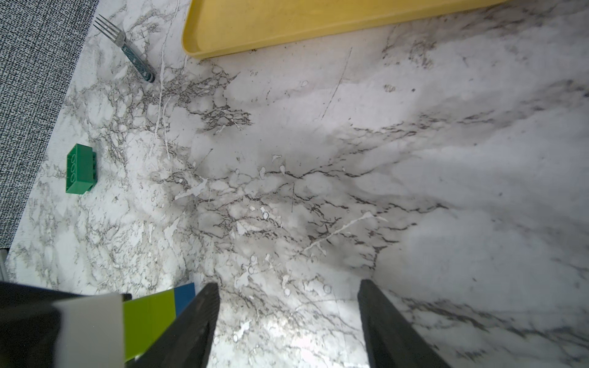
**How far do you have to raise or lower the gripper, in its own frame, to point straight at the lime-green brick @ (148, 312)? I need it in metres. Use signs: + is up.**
-0.056

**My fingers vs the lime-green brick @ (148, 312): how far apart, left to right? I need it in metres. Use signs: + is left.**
0.098

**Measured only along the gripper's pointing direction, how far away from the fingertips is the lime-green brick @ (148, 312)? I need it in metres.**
0.027

